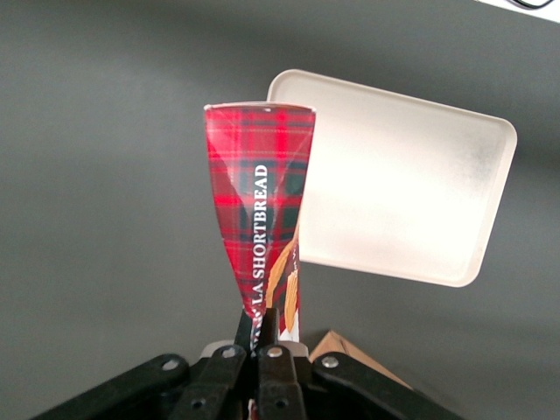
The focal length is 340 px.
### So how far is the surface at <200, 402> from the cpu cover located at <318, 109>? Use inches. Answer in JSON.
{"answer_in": null}

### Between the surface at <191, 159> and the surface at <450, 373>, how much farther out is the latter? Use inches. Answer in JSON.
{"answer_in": 3.2}

